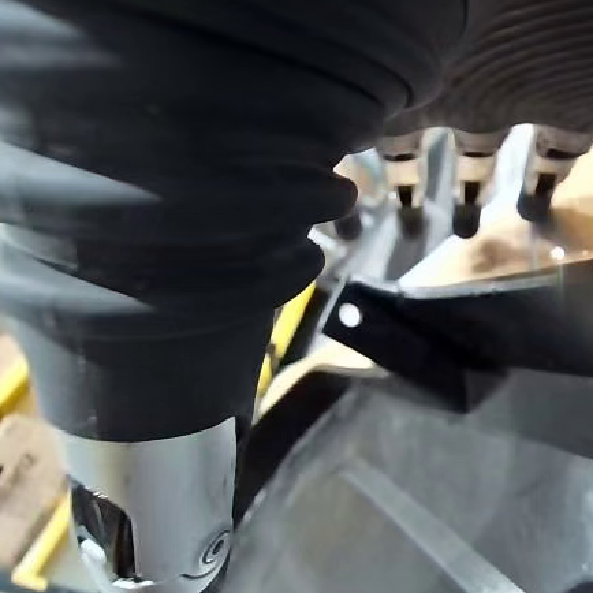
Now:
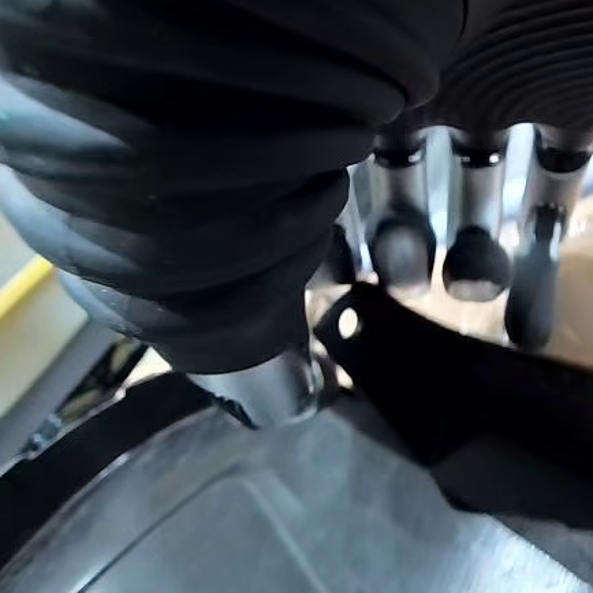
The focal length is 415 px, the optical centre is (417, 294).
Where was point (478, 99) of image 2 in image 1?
on the gripper
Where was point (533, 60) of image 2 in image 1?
on the gripper
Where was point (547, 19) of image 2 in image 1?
on the gripper
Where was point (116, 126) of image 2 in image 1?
on the gripper
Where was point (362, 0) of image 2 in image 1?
on the gripper
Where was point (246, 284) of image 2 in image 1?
on the gripper
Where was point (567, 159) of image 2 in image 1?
on the gripper
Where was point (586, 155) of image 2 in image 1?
on the gripper
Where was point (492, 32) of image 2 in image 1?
on the gripper
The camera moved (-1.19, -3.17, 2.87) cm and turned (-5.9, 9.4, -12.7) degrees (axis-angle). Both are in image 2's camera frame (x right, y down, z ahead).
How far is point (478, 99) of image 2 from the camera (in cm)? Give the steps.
Same point in image 1: it moves with the camera, so can't triangulate
Estimated depth ≈ 8.0 cm
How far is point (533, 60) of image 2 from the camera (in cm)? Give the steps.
Same point in image 1: it moves with the camera, so can't triangulate
Estimated depth ≈ 7.1 cm
